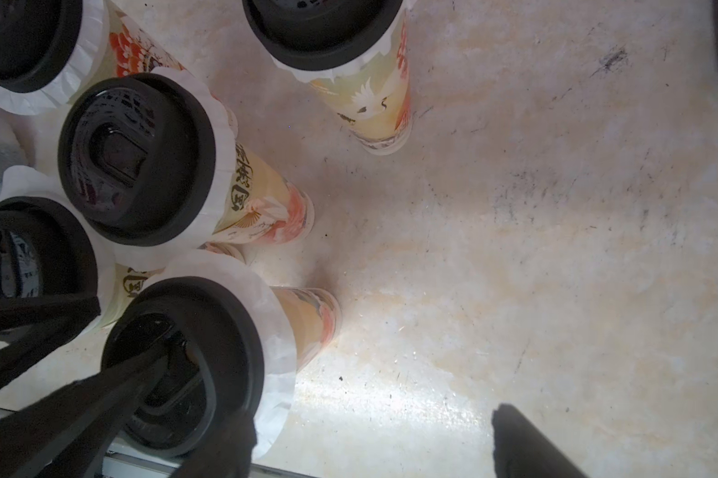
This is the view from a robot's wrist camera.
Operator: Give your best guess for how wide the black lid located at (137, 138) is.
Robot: The true width of the black lid located at (137, 138) is 0.084 meters.
